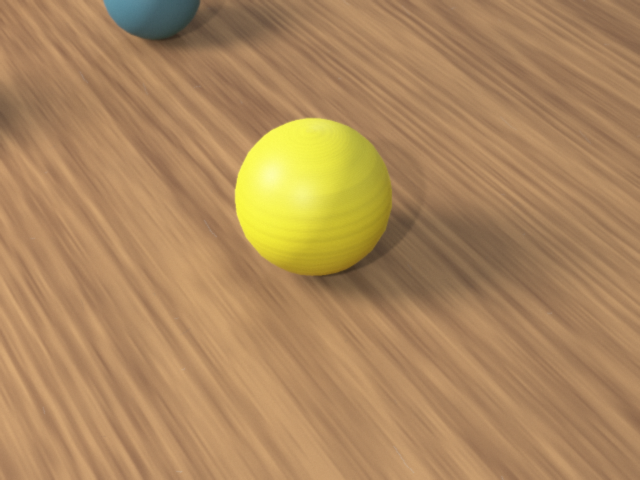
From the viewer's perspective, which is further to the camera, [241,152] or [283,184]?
[241,152]

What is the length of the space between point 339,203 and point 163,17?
0.242 m

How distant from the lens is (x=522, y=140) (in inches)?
24.30

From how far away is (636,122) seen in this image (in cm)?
62.6

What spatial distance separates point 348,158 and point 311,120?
0.028 meters

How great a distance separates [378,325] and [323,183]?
0.064 metres

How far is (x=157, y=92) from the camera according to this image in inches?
26.45

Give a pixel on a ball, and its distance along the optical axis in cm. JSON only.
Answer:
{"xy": [313, 197], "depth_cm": 49.5}

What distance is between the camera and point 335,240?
0.502 metres

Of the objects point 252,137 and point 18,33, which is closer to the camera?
point 252,137

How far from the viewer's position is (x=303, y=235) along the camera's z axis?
0.499 m

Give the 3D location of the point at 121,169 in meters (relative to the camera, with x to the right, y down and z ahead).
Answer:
(-0.098, -0.035, 0.613)

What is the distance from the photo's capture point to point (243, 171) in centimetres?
51.6

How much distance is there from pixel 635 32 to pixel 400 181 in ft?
0.649

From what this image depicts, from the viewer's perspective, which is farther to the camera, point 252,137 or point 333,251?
point 252,137

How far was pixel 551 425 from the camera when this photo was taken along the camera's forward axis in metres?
0.462

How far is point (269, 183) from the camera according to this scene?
50.0 cm

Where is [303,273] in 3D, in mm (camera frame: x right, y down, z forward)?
(-7, 14, 522)
